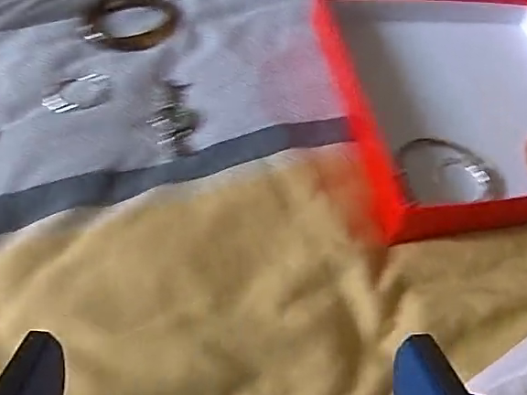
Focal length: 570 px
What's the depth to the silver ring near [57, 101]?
14.7 inches or so.
